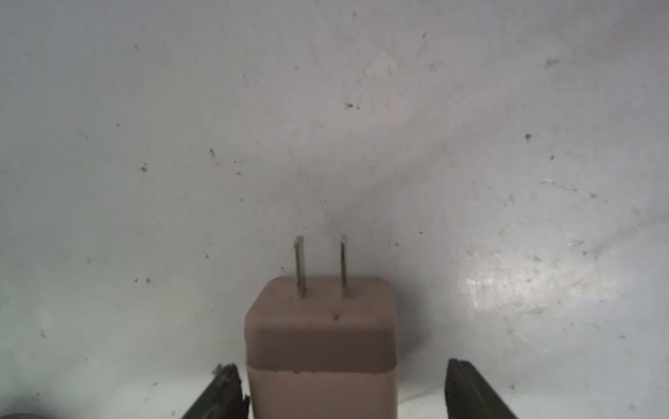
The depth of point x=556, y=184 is 9.6 centimeters.
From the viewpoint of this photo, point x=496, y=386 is 11.5 centimeters away.
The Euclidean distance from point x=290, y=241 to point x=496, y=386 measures 8.1 centimeters.
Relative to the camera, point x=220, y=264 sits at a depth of 11.2 centimeters.
